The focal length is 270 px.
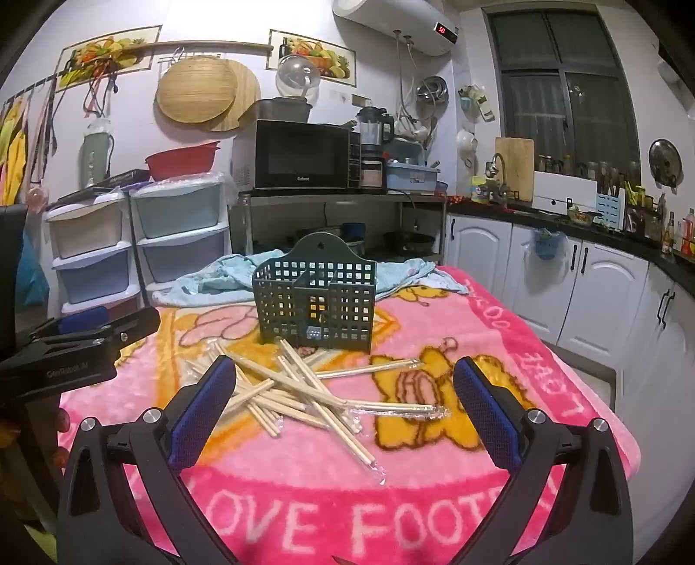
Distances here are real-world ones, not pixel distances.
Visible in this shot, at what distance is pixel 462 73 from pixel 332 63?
1.063m

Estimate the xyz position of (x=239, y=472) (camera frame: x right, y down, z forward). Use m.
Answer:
(-0.096, 0.170, 0.186)

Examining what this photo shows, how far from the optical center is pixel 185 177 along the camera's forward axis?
69.3 centimetres

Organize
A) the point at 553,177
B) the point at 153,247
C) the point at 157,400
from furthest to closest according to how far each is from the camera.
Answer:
1. the point at 553,177
2. the point at 153,247
3. the point at 157,400

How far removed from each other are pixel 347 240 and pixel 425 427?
100.9 cm

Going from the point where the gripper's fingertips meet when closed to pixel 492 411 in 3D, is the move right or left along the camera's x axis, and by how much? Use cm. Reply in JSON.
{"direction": "right", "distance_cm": 4.8}

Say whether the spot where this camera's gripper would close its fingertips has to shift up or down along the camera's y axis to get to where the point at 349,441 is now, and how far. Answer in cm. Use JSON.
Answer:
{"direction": "down", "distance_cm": 11.3}

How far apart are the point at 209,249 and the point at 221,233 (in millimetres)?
69

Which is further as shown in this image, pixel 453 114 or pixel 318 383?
pixel 453 114

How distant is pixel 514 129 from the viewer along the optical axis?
1508 millimetres

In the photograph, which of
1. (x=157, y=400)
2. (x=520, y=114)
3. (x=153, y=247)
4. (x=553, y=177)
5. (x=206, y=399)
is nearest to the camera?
(x=206, y=399)

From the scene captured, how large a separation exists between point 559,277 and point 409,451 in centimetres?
129.6

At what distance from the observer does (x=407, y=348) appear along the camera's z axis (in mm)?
385

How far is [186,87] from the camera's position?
29.92 inches

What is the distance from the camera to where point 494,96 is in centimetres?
140.6

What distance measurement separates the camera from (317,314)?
0.386 m

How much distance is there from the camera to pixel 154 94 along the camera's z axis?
706 mm

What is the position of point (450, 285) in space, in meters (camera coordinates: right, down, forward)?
(0.264, -0.001, 0.635)

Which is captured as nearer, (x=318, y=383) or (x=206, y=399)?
(x=206, y=399)

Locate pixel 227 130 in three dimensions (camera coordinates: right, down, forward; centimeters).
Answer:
(-52.6, -69.9, 97.0)

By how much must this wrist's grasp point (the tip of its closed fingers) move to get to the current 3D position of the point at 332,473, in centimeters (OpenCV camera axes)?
(-1.2, 13.0, 6.6)

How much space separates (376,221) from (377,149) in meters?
0.578

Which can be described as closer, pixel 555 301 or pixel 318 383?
pixel 318 383

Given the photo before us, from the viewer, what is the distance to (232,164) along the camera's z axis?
1.049 m

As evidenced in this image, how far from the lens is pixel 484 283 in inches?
54.87

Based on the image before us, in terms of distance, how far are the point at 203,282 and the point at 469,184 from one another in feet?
6.223

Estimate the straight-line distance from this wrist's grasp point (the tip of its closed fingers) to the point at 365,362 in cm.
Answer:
24.2
